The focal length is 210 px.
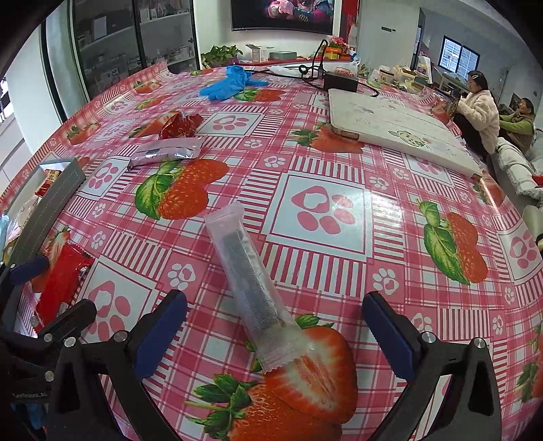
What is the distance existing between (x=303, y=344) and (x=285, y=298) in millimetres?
29

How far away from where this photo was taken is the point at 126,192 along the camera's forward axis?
0.164 m

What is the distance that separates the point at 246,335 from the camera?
0.100 metres

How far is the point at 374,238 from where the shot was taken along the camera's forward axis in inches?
5.23

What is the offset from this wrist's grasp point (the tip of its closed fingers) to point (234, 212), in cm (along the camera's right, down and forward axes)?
(-2.6, -4.9, 0.1)

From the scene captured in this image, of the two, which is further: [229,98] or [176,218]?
[229,98]

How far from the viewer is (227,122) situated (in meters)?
0.231

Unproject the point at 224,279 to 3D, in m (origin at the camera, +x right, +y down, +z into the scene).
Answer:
(-0.028, 0.027, 0.117)

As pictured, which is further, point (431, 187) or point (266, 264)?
point (431, 187)

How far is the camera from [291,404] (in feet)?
0.255

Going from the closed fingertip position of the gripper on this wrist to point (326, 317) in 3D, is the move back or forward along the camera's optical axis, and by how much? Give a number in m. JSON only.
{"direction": "back", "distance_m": 0.024}

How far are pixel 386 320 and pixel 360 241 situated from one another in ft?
0.212

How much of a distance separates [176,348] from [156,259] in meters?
0.060

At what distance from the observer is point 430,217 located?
5.66 inches

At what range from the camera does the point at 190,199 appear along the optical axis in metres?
0.155

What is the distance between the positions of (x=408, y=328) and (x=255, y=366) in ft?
0.244

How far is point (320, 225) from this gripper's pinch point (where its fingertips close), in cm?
5.2

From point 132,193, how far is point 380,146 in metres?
0.267

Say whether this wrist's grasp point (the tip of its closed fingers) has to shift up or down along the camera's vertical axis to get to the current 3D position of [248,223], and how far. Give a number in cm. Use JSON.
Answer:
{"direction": "up", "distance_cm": 4.3}

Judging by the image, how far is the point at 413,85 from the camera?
0.711 m

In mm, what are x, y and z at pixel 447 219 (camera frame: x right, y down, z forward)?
(160, -11, 143)

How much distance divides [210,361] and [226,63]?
2185mm

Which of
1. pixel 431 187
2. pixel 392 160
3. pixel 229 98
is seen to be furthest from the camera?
pixel 229 98

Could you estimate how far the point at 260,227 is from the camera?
0.138 metres

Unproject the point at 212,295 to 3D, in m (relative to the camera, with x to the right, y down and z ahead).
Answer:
(-0.034, 0.036, 0.111)

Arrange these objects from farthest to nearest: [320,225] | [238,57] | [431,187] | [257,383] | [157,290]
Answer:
[238,57]
[431,187]
[320,225]
[157,290]
[257,383]
